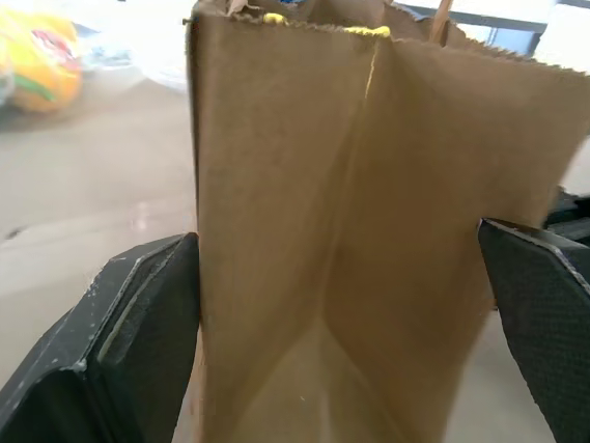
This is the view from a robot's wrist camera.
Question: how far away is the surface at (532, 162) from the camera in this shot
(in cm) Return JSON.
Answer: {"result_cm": 9.4}

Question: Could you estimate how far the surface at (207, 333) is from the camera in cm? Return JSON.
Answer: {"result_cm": 9.3}

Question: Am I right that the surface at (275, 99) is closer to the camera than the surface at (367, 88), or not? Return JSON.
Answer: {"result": true}

